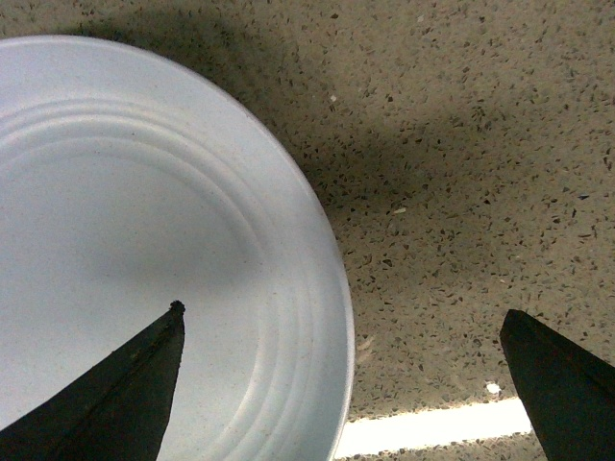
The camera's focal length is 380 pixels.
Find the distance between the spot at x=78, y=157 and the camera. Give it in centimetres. I'd estimate 16.3 centimeters.
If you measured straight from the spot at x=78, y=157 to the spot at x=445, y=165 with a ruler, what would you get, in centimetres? About 15.7 centimeters.
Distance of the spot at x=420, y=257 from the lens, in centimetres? I'd estimate 16.2 centimeters.
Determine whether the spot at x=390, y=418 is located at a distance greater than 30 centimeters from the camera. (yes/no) No.
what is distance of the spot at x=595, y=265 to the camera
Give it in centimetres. 15.8 centimeters from the camera.
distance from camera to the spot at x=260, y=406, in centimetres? Around 15.7 centimeters.
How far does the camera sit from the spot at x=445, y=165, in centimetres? 16.1 centimeters or so.
